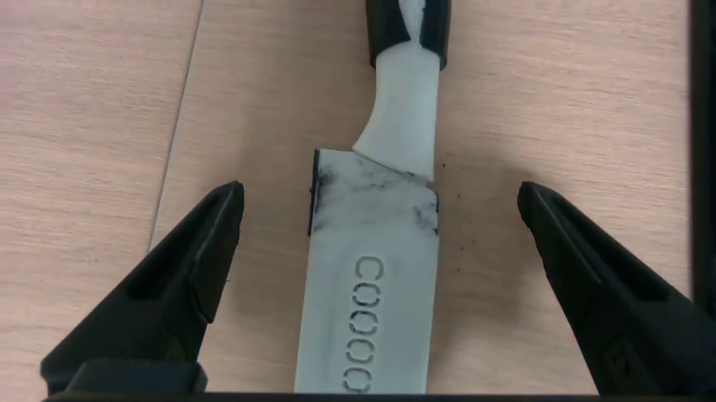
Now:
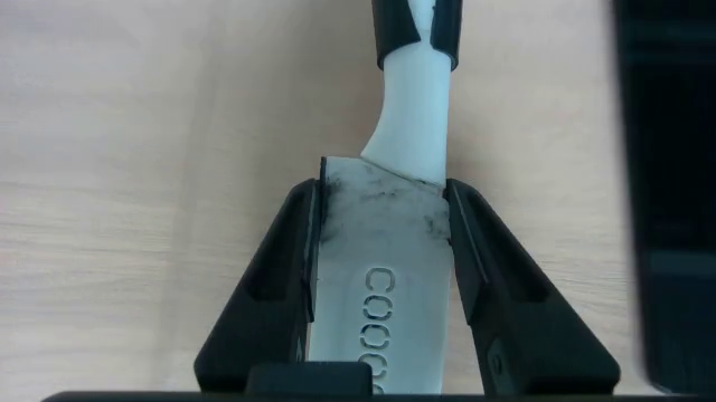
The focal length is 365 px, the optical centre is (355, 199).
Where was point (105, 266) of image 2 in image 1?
[54, 229]
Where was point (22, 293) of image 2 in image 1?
out of view
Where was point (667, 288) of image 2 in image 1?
out of view
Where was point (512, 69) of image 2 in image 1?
[571, 20]
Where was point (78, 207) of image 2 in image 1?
[22, 153]
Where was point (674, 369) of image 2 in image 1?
out of view
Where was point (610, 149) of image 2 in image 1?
[683, 127]
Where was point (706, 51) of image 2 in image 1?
out of view
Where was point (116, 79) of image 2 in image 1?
out of view
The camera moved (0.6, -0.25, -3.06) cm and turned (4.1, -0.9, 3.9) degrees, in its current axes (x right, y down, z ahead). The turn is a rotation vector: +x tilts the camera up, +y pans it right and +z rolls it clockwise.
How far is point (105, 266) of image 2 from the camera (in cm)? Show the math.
Match in image 1: (54, 229)
Lens distortion: small
With the camera's turn undone = (54, 229) rotated by (-4.1, 0.9, -3.9) degrees = (64, 275)
Parallax in x = 64 − 105 = -41 px
Pixels from centre = 64 − 355 = -291 px
Depth = (focal length × move right − pixels from centre × move ahead) ÷ parallax = (365 × 0.6 − (-291) × (-3.06)) ÷ (-41) = (219 − 890.46) ÷ (-41) = -671.46 ÷ (-41) = 16.4 cm
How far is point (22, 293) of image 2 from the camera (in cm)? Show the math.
Match in image 1: out of view, so can't triangulate
Estimated depth ≈ 16.0 cm
